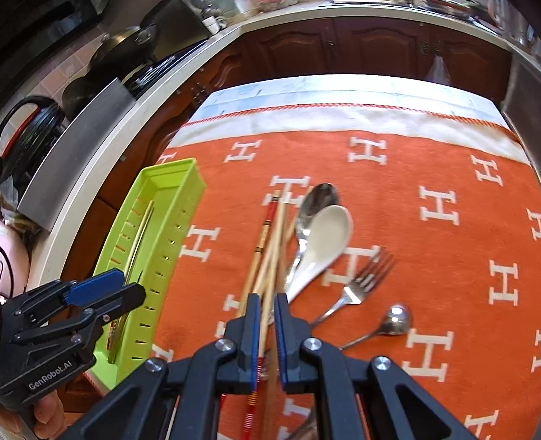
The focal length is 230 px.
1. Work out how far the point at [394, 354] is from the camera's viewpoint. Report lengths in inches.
Looking through the camera, the point at [394, 354] is about 5.6 in away.
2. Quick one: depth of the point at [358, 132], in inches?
The point at [358, 132] has a depth from the camera of 10.8 in.
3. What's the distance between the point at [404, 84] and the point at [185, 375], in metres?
The segment joining the point at [404, 84] and the point at [185, 375] has a length of 0.498 m.
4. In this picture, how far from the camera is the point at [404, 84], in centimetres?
In this image, the depth of the point at [404, 84] is roughly 32.1 cm.
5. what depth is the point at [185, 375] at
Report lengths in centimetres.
Along the camera's viewing axis, the point at [185, 375] is 6.2 cm out.
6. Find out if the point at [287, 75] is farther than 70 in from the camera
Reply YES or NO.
NO.
